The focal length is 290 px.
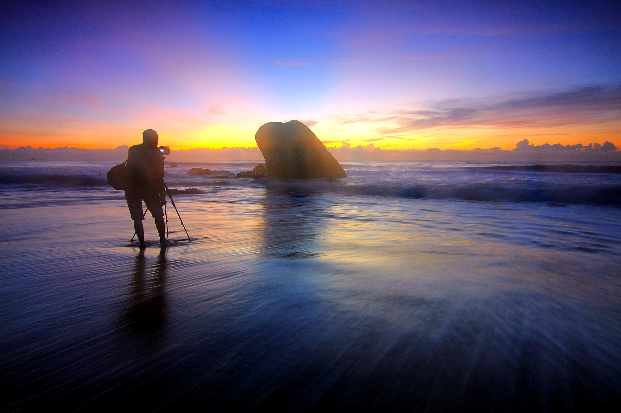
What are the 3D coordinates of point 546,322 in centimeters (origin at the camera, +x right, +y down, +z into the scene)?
(220, 109, 275)

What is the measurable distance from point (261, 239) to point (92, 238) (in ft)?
11.4

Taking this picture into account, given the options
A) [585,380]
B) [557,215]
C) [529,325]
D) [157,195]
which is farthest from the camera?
[557,215]

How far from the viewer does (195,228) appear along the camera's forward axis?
7.51 meters

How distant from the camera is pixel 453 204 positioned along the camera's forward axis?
44.0 ft

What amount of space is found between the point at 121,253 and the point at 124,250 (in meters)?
0.30

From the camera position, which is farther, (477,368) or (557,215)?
(557,215)

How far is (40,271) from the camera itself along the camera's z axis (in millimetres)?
3971

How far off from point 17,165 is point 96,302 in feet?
235

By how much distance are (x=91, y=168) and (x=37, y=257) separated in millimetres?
51123

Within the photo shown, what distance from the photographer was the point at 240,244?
579 cm

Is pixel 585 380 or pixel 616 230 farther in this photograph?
pixel 616 230

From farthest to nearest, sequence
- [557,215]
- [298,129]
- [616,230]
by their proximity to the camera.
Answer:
[298,129]
[557,215]
[616,230]

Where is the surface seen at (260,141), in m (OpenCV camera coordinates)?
(-4.54, -5.88, 26.52)

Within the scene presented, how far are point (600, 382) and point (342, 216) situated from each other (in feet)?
26.1

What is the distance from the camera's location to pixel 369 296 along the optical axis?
3260 millimetres

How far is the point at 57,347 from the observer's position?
223 centimetres

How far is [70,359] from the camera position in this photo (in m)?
2.09

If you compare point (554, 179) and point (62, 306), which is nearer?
point (62, 306)

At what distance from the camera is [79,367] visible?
78.6 inches

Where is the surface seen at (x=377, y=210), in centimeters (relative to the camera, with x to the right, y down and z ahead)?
(259, 16, 1145)

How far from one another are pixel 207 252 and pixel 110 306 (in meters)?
2.21

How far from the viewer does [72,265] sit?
425 cm
